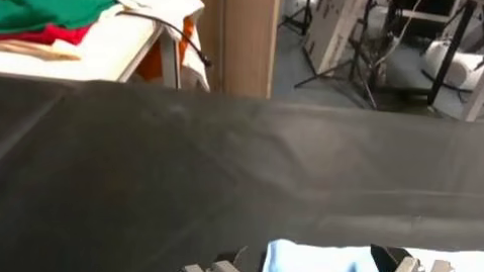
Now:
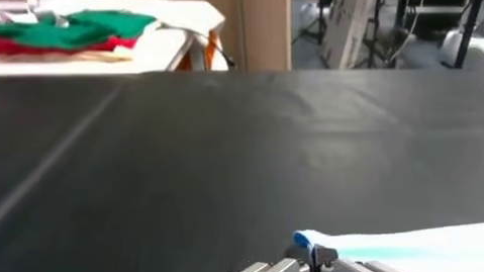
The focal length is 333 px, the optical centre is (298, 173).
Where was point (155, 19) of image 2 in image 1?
[115, 2]
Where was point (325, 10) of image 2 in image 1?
[313, 0]
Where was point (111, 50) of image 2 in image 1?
[49, 43]
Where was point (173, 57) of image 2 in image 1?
[135, 55]
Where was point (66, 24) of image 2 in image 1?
out of view
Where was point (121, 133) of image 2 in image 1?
[39, 188]
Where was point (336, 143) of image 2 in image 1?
[332, 229]
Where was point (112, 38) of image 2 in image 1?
[51, 28]
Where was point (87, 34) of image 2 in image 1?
[16, 17]
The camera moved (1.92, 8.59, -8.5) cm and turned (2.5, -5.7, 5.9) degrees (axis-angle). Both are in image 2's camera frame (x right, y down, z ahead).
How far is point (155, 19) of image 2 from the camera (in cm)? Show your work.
Same point in image 1: (115, 2)
Lens distortion: small
With the camera's turn undone = (115, 2) rotated by (-2.5, 5.7, -5.9) degrees = (145, 44)
Parallax in y = 44 - 19 = 25 px
Pixels from centre = 44 - 173 = -129 px
Depth = (focal length * move down - pixels from centre * move ahead) / parallax = (333 * 8.59 - (-129) * (-8.5)) / 25 = (2860.47 - 1096.5) / 25 = 1763.97 / 25 = 70.6 cm
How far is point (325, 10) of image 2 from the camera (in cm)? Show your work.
Same point in image 1: (313, 0)
Lens distortion: small
With the camera's turn undone = (313, 0) rotated by (-2.5, 5.7, -5.9) degrees = (329, 15)
Parallax in y = 15 - 10 = 5 px, too small to triangulate
Estimated depth: about 349.1 cm
